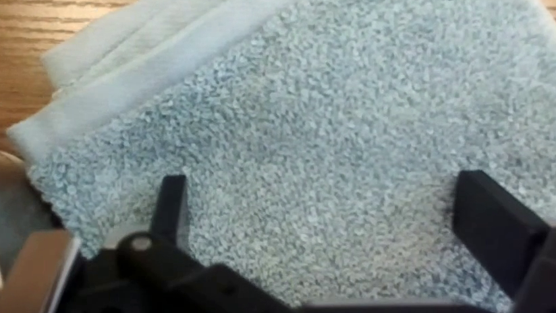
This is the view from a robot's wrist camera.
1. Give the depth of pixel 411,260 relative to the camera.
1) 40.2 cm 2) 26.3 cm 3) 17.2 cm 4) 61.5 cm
3
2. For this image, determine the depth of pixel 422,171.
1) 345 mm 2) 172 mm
2
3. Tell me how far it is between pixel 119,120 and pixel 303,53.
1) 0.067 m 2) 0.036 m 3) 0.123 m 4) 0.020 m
1
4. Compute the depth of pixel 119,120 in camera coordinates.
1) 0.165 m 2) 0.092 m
1
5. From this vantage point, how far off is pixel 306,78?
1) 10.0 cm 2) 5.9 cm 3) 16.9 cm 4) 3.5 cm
3
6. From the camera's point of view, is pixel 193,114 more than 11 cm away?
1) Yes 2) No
1
